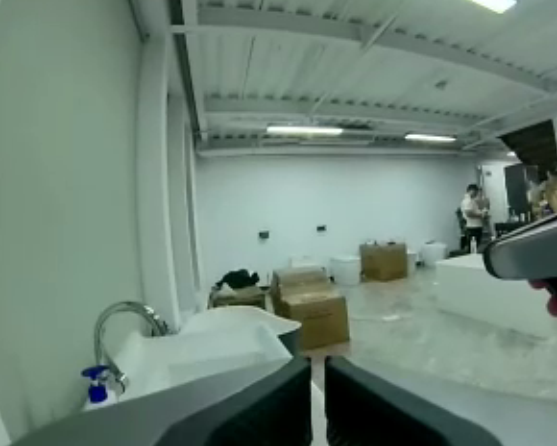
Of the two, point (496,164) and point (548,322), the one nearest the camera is point (548,322).
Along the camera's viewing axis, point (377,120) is 4.26 m out.
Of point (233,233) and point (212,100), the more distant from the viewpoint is point (233,233).
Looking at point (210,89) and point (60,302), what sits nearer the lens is point (60,302).
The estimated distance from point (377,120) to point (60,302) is 4.54 m.
